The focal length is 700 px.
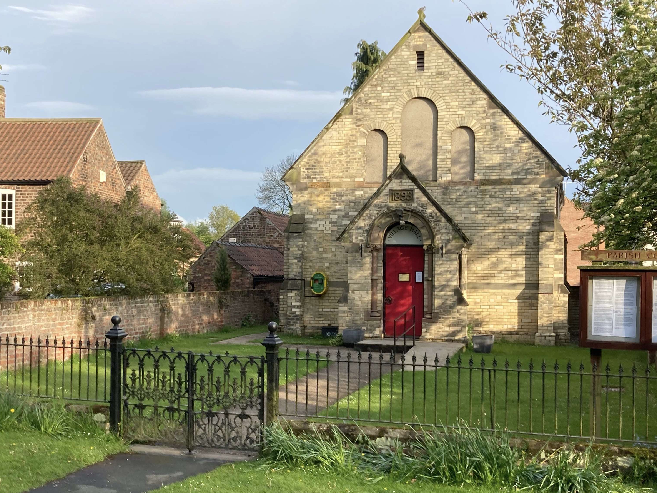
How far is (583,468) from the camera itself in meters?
7.19

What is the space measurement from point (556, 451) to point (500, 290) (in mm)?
13302

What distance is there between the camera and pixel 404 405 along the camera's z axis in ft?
36.5

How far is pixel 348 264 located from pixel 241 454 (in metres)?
12.3

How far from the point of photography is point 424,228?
19.9m

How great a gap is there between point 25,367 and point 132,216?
5883mm

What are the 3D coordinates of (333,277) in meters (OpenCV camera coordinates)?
(0.16, 0.99, 22.02)

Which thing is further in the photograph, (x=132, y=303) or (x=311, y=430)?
(x=132, y=303)

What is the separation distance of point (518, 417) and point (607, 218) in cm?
643

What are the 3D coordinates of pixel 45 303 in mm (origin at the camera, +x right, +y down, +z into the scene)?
(-6426, 1284, 16049)

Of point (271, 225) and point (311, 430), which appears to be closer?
point (311, 430)

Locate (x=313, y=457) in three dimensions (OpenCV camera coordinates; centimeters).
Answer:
(-17, 239, 791)

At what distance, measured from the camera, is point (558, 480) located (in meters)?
7.06

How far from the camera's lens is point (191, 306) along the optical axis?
22884 millimetres

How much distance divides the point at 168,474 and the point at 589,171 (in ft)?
52.7

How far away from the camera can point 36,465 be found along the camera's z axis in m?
7.92

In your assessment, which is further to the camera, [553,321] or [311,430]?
[553,321]

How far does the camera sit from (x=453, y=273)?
19.7m

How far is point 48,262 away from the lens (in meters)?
17.9

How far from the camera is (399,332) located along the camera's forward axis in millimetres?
20528

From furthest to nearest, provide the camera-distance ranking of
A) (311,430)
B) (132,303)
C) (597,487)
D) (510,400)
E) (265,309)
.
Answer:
1. (265,309)
2. (132,303)
3. (510,400)
4. (311,430)
5. (597,487)

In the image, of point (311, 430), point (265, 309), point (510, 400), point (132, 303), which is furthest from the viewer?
point (265, 309)

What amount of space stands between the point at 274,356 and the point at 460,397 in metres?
4.45
